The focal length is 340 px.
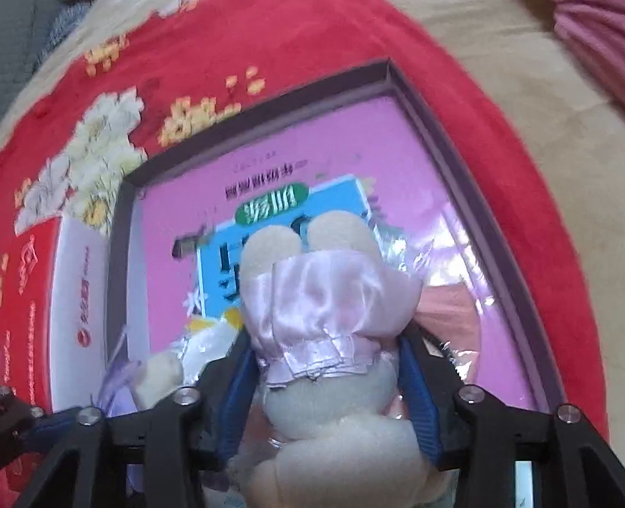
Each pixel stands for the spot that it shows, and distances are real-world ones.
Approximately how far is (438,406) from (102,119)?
465mm

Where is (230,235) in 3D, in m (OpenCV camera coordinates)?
(-0.053, -0.011, 0.214)

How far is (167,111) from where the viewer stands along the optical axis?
31.1cm

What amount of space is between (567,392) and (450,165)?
0.133m

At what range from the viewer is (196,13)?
0.390 metres

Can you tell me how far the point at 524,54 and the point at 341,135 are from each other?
185 millimetres

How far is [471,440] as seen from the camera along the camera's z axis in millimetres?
62

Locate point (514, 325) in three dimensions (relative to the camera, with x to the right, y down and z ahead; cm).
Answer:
(9.4, 3.4, 13.6)

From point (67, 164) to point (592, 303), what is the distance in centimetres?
53.4

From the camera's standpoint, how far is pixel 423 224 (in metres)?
0.176

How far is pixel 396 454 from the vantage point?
78 millimetres

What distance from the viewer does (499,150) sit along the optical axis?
0.169 meters

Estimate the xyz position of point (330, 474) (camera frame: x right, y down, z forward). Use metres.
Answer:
(0.004, 0.060, 0.079)

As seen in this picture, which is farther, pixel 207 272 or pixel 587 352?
pixel 207 272

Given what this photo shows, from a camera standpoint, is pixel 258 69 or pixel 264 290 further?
pixel 258 69

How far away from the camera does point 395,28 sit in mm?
249

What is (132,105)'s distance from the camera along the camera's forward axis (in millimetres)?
341

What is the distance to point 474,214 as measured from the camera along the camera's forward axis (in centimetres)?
15.6

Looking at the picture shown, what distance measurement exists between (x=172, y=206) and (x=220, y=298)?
89 mm

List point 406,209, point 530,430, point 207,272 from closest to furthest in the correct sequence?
1. point 530,430
2. point 406,209
3. point 207,272

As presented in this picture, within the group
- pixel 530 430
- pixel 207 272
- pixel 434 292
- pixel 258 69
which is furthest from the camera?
pixel 258 69

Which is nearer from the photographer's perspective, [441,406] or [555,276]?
[441,406]

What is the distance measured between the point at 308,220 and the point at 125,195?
0.151 metres
